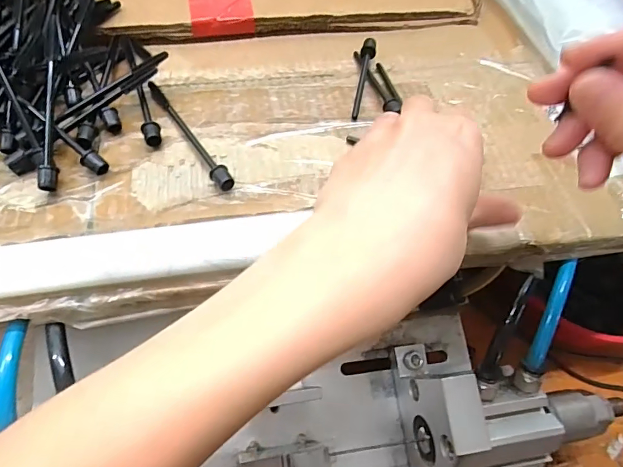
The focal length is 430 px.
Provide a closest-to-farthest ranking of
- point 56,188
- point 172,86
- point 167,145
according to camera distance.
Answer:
1. point 56,188
2. point 167,145
3. point 172,86

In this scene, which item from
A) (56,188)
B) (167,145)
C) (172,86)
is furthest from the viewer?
(172,86)

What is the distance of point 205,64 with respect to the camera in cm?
30.3

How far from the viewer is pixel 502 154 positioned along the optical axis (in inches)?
10.88

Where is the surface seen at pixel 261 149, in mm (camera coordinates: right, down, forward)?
(-30, -51, 261)

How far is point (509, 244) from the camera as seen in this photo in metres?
0.236

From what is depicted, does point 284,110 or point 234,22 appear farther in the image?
point 234,22

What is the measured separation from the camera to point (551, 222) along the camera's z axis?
24.9cm

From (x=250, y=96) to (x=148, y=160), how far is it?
0.081m

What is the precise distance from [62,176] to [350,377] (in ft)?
0.689

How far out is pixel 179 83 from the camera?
0.952 feet

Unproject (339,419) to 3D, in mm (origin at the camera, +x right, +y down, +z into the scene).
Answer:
(18, 119, 275)

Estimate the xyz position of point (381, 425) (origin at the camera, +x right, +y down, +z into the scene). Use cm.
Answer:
(4.4, 12.4, 27.8)

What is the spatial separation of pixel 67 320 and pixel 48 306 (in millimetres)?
11

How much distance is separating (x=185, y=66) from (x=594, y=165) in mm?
252

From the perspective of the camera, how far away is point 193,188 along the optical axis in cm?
24.2

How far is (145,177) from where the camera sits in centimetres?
24.2

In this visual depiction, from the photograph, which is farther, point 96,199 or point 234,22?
point 234,22

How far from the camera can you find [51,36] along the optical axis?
0.262 meters

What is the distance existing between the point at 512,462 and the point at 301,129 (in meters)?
0.222

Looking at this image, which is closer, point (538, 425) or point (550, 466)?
point (538, 425)

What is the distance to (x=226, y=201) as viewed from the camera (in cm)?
23.8

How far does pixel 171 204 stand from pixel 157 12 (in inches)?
6.31
